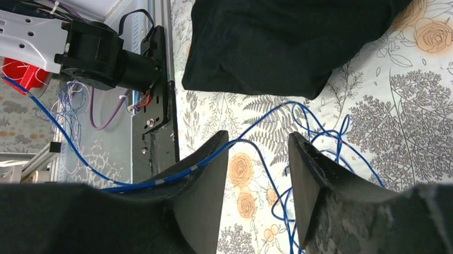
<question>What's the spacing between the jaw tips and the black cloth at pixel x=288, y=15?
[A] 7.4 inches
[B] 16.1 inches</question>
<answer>A</answer>
